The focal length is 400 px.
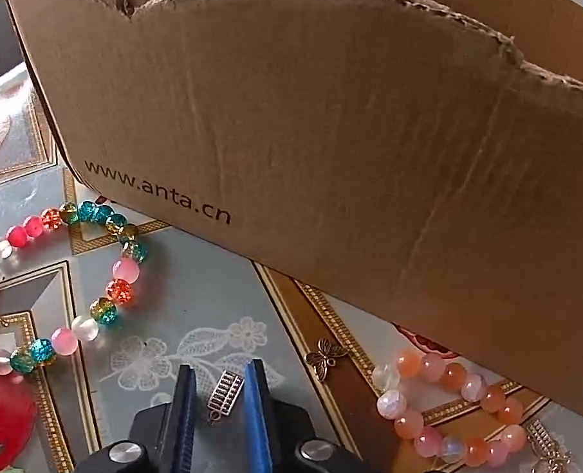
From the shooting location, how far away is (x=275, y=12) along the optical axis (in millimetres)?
79

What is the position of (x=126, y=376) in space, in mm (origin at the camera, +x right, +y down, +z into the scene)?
(-56, 48, 122)

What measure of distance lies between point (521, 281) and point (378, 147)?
0.057 meters

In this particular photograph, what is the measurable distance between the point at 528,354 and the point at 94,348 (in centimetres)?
15.9

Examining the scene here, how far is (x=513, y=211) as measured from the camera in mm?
89

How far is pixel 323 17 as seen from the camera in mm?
76

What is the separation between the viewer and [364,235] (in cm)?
12.1

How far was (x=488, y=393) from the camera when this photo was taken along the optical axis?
12.4cm

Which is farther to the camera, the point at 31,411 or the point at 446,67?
the point at 31,411

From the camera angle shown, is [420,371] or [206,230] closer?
[420,371]

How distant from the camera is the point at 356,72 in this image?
0.083 meters

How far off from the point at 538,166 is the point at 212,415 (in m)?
0.118

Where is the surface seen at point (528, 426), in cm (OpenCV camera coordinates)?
(9.7, 6.8, 12.2)

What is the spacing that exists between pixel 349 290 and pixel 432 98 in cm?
8.2

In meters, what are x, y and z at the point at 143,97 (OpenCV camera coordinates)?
(-0.046, -0.047, 0.117)

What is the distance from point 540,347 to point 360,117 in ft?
0.322

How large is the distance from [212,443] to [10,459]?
73 millimetres

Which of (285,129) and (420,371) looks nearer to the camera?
(285,129)

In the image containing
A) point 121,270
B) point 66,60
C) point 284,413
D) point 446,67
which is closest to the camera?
point 446,67

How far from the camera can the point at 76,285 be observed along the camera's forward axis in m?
0.144

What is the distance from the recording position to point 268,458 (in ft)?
0.245

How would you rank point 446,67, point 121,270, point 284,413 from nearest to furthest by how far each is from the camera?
1. point 446,67
2. point 284,413
3. point 121,270

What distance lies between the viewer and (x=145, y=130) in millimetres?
129
